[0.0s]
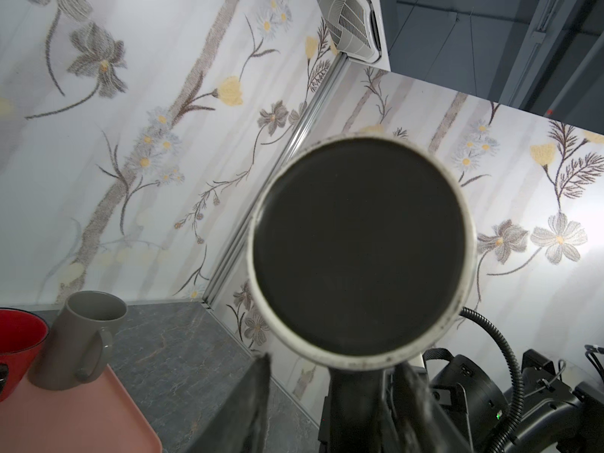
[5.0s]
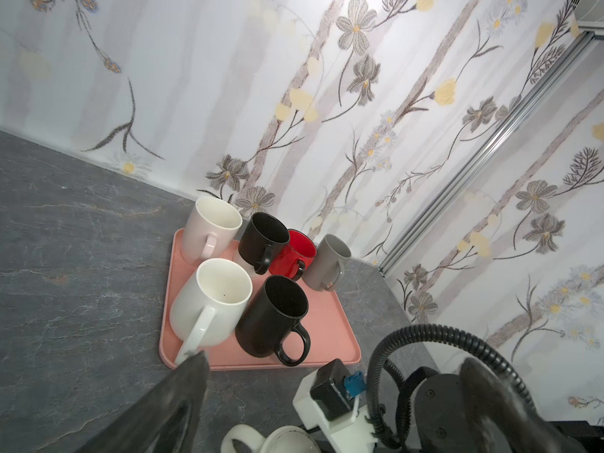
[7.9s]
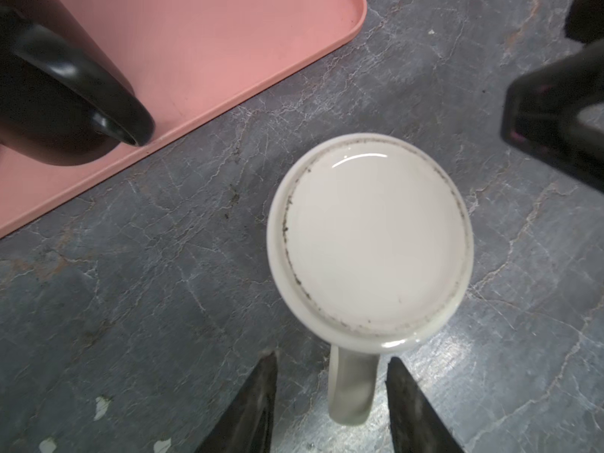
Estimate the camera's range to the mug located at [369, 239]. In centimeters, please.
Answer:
~9.0 cm.
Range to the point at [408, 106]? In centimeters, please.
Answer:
~19.5 cm.
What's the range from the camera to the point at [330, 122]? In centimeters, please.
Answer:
~19.4 cm.
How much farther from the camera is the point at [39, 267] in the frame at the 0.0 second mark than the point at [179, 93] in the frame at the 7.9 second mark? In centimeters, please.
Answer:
36.0 cm.
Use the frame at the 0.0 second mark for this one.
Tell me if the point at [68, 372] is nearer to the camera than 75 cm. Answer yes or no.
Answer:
Yes.
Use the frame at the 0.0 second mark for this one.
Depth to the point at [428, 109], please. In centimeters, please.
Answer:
~73.3 cm.
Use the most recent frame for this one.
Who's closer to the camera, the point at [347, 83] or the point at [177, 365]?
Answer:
The point at [177, 365].
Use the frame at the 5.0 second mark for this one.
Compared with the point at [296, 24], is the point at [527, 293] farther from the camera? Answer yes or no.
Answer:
Yes.
